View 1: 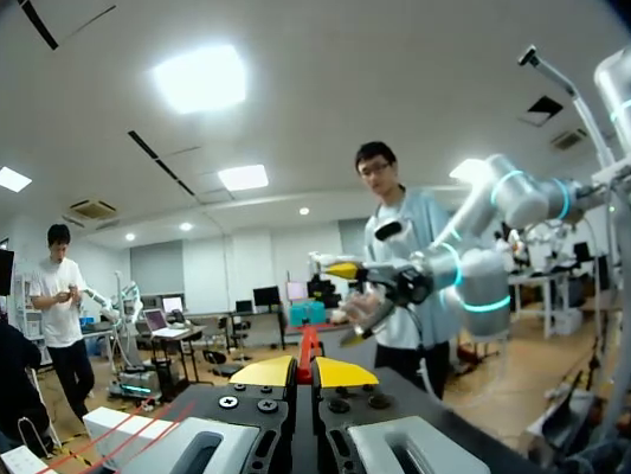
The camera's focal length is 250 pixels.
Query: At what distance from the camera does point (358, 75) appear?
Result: 1.72 meters
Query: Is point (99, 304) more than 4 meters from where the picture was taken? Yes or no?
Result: No
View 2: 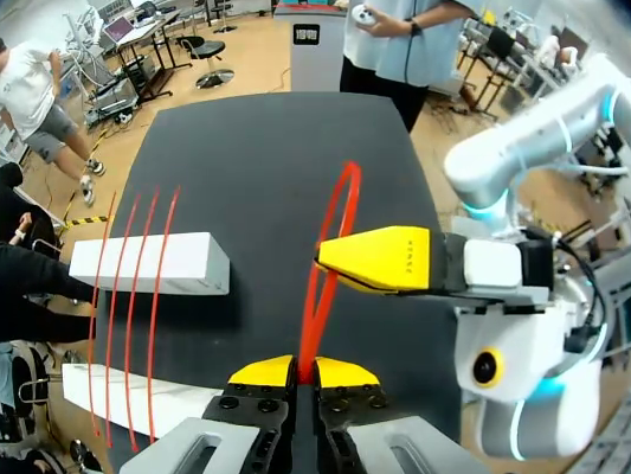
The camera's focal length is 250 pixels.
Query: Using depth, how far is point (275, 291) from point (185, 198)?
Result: 0.26 meters
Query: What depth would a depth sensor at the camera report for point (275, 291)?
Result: 0.39 meters
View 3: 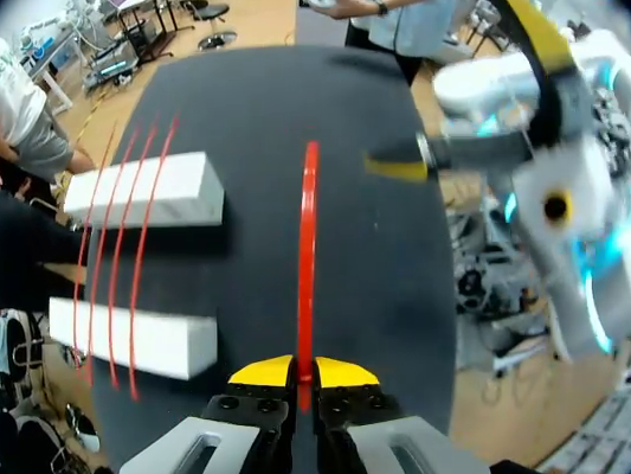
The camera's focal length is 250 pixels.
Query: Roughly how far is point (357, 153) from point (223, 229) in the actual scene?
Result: 0.27 meters
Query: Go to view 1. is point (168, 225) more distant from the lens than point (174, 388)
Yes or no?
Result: Yes
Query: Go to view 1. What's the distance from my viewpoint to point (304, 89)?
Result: 1.84 meters
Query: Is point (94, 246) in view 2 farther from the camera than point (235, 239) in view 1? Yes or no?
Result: No
